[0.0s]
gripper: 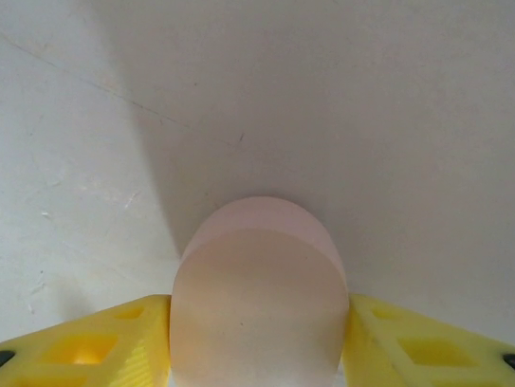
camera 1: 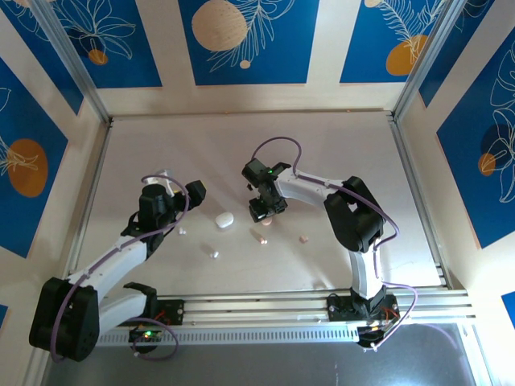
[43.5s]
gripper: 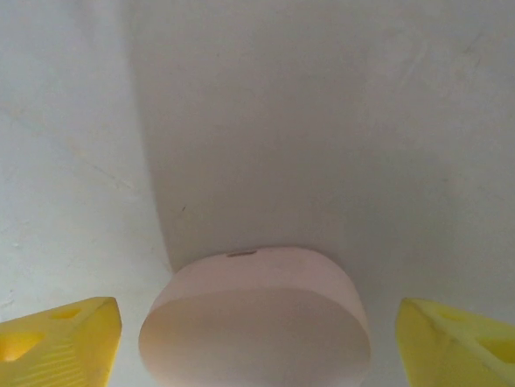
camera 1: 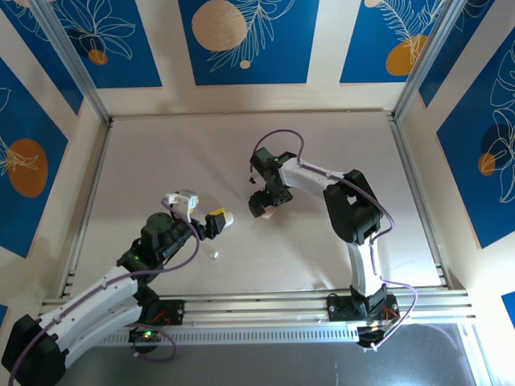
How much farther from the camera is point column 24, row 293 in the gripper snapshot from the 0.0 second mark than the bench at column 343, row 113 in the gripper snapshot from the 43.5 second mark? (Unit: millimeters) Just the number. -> 32
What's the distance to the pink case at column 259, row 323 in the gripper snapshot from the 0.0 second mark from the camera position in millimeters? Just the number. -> 83
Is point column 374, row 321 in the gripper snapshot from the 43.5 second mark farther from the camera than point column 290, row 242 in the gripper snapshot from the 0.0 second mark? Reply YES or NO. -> YES.
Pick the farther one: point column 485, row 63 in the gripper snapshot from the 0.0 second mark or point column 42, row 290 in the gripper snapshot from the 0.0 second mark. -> point column 42, row 290 in the gripper snapshot from the 0.0 second mark
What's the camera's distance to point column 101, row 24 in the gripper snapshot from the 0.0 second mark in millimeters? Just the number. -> 85
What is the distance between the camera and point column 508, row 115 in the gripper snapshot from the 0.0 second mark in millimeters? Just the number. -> 87
